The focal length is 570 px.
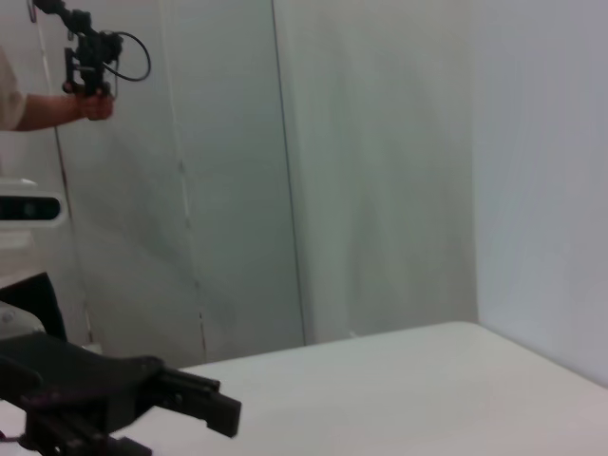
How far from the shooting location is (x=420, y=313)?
104.5 cm

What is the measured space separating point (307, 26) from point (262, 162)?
0.513 m

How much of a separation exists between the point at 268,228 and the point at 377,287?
2.288 ft

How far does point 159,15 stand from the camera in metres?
1.762

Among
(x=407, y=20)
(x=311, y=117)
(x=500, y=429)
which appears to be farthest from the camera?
(x=311, y=117)

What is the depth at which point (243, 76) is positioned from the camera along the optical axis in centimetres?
177.3

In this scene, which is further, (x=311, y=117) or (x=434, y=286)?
(x=311, y=117)

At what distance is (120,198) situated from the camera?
1.874m

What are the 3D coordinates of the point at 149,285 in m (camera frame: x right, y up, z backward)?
(-0.533, -0.186, -1.913)

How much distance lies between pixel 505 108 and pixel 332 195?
0.760 metres

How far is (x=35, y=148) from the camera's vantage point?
184.2 cm

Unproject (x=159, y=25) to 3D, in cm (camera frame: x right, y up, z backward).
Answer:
(-46.1, 62.3, -176.7)

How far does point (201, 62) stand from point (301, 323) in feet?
2.920

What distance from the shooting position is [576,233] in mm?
593

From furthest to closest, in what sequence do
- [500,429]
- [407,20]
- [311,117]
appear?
1. [311,117]
2. [407,20]
3. [500,429]

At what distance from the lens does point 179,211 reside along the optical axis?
1.864m

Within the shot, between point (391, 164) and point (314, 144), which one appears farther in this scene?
point (314, 144)

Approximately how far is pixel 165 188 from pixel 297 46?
657 millimetres

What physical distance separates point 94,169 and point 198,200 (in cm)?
34.8

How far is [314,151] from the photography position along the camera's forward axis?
1.487 metres

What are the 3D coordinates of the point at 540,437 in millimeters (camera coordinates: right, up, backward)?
(197, -179, -500)

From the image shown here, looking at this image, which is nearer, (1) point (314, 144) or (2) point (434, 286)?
(2) point (434, 286)

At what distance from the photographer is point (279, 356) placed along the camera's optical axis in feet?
2.339
